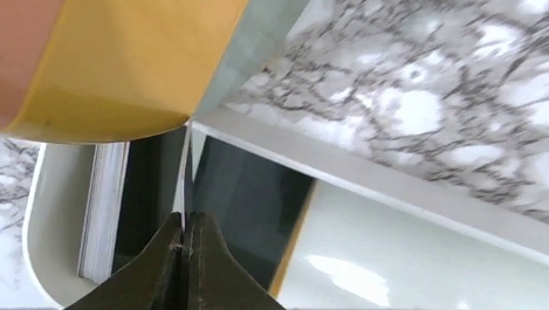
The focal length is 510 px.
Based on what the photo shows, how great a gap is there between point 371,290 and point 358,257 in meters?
0.017

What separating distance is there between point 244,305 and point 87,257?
0.175 metres

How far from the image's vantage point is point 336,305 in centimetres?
26.0

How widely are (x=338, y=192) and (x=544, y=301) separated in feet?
0.328

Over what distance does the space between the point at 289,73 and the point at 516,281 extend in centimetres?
14.1

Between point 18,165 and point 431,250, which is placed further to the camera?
point 18,165

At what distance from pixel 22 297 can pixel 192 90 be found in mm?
242

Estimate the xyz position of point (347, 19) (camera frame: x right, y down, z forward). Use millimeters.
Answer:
(34, -65, 250)

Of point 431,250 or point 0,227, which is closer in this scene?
point 431,250

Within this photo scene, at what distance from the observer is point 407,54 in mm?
245

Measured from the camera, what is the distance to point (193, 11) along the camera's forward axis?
0.443ft

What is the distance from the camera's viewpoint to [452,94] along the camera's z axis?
0.241 meters

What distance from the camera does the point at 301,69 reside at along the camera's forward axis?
258 mm

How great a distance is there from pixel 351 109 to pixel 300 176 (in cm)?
4.1

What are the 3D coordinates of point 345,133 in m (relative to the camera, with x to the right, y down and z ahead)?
(0.034, -0.010, 0.256)

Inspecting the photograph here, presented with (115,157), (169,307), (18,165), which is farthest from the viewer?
(18,165)

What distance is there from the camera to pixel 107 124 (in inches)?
5.08

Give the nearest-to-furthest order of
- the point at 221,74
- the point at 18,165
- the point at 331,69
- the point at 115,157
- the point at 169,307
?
the point at 169,307 < the point at 221,74 < the point at 115,157 < the point at 331,69 < the point at 18,165

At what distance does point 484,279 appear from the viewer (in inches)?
9.53

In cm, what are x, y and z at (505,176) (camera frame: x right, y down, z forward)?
(10.1, 0.9, 23.9)

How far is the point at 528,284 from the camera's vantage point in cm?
23.7

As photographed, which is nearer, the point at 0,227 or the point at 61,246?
the point at 61,246

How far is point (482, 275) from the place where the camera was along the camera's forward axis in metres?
0.242
